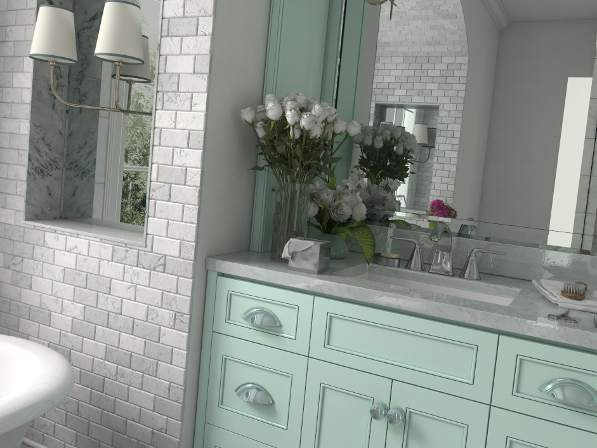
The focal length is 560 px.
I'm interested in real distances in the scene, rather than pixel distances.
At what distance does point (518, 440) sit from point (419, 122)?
1338 mm

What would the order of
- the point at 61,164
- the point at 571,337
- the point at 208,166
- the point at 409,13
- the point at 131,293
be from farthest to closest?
1. the point at 61,164
2. the point at 409,13
3. the point at 131,293
4. the point at 208,166
5. the point at 571,337

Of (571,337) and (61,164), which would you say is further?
(61,164)

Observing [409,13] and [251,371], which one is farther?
[409,13]

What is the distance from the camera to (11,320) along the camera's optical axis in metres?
2.53

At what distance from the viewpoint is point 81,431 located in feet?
7.72

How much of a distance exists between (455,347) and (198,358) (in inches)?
38.2

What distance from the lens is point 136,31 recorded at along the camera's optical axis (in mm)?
2072

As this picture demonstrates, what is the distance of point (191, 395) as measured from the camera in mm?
2140

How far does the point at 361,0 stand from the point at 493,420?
72.3 inches

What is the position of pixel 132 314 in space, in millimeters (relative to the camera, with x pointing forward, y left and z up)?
(2191, 640, -349)

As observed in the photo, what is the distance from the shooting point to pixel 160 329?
2130 mm

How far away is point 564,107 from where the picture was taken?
216 centimetres

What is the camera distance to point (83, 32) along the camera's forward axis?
250 cm

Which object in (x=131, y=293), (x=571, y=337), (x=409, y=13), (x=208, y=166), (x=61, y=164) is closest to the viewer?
(x=571, y=337)

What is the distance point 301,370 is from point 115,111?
1.34 metres

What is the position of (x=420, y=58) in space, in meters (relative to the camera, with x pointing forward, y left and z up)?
(2.41, -0.53, 0.72)

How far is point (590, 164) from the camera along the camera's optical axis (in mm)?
2129

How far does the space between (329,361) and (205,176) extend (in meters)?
0.78

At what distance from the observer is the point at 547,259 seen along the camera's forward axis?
7.24 ft

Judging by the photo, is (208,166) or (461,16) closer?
(208,166)

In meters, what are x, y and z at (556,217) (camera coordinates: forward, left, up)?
(2.20, -1.01, 0.02)

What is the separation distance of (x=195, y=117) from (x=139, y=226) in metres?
0.63
